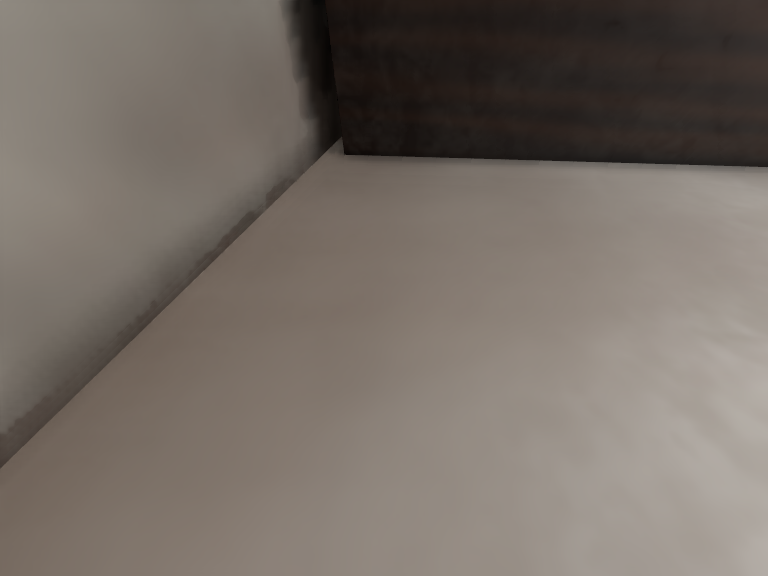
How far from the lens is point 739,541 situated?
0.120m

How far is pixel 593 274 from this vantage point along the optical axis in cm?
24.6

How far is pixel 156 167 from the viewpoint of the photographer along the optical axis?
24.7 cm

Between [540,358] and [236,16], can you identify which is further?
[236,16]

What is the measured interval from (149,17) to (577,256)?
422mm

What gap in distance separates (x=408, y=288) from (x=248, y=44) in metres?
0.362

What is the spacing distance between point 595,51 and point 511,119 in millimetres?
110

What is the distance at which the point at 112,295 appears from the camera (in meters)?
0.223

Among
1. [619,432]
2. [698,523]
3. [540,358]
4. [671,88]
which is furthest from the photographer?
[671,88]

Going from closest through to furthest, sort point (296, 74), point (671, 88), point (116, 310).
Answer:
point (116, 310), point (671, 88), point (296, 74)

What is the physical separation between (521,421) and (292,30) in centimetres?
58.0

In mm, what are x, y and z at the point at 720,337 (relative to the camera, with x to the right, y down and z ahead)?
(234, 34, 195)

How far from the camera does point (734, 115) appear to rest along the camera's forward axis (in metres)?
0.367

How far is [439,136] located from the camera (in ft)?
1.481

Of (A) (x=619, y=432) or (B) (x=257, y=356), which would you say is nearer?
(A) (x=619, y=432)

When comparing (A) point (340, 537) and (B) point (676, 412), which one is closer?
(A) point (340, 537)

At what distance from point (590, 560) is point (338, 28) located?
56.2cm

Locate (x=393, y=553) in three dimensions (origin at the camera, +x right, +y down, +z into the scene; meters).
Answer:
(0.004, 0.115, 0.121)

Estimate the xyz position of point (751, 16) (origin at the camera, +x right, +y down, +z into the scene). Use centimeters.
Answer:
(40.7, -30.1, 31.1)

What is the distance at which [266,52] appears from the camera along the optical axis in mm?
373

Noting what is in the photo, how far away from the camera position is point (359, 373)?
18.5cm

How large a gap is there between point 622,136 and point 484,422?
1.576ft

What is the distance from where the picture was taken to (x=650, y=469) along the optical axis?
0.459 ft
